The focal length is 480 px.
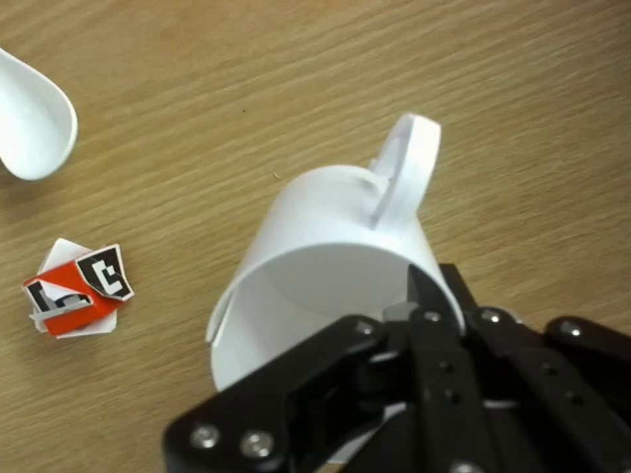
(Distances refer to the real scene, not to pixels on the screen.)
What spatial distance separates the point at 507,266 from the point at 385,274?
7.5 cm

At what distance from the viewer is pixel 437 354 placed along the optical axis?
101 mm

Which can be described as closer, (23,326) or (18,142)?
(18,142)

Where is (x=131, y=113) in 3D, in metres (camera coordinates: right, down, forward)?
(-0.089, -0.060, 0.242)

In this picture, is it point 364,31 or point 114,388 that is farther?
point 114,388

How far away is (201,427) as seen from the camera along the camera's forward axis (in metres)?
0.088

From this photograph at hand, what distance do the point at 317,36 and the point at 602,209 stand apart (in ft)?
0.530

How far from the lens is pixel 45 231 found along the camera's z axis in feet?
0.829

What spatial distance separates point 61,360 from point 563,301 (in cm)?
26.1

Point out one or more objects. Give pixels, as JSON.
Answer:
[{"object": "white cup", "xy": [317, 257]}]

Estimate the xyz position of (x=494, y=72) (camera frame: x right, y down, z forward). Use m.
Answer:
(0.085, -0.078, 0.224)

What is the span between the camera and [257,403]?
94mm

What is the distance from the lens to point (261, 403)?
0.310ft

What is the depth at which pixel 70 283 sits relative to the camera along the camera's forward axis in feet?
0.724

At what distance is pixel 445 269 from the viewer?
0.534 feet

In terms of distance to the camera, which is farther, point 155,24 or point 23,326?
point 23,326

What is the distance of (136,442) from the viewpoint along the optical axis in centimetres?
26.9

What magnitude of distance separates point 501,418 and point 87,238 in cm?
22.2
